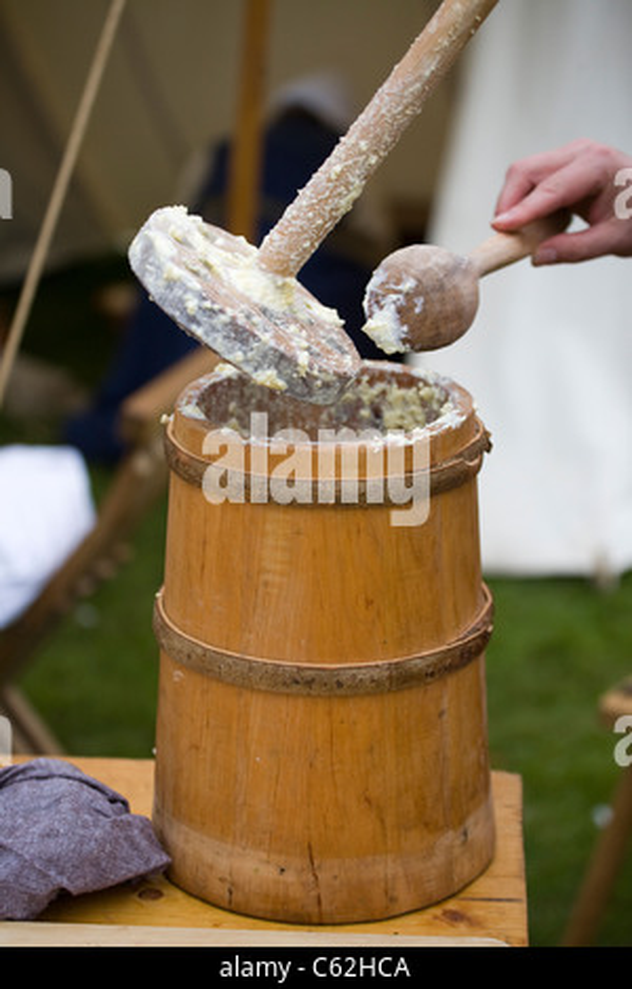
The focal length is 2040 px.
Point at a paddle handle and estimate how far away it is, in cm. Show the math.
Pixel: (515, 245)
Opposite edges: (472, 264), (569, 217)
Apparent size = √((569 − 472)² + (264 − 217)²) = 108 px
Actual size ≈ 7.9 cm
Depth = focal length × actual size ÷ apparent size = 2040 × 7.9 ÷ 108 = 149.2 cm
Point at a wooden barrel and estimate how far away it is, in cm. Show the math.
Pixel: (323, 653)
Opposite edges: (323, 922), (365, 367)
Apparent size = √((365 − 323)² + (922 − 367)²) = 557 px
Actual size ≈ 38.1 cm
Depth = focal length × actual size ÷ apparent size = 2040 × 38.1 ÷ 557 = 139.5 cm
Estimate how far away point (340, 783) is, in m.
1.39
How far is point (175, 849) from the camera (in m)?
1.45
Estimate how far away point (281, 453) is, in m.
1.34
